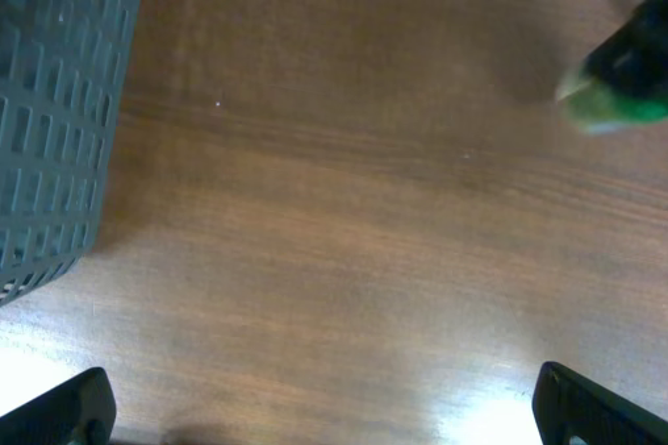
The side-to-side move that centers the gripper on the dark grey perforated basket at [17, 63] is 16.8 cm left.
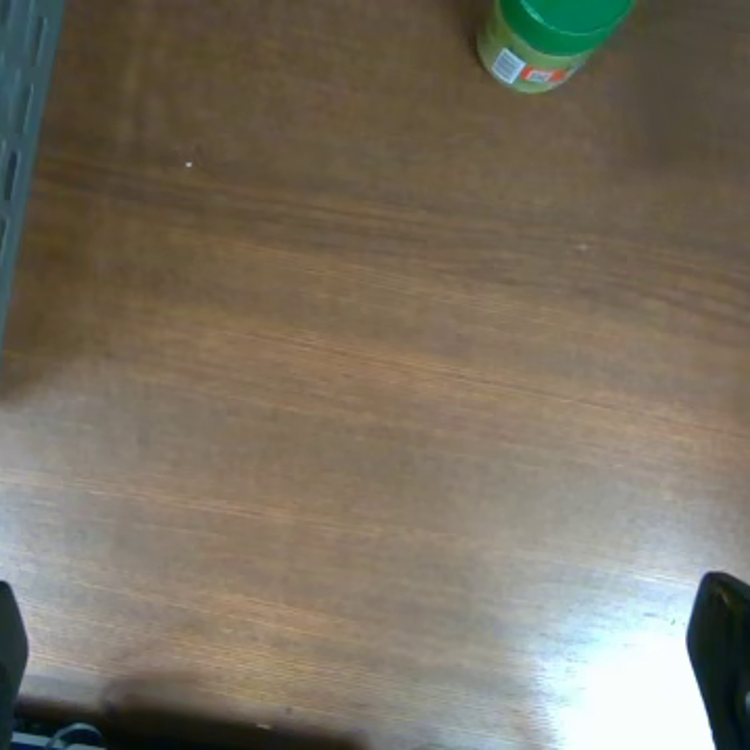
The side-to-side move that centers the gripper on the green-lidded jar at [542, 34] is 9.1 cm right.
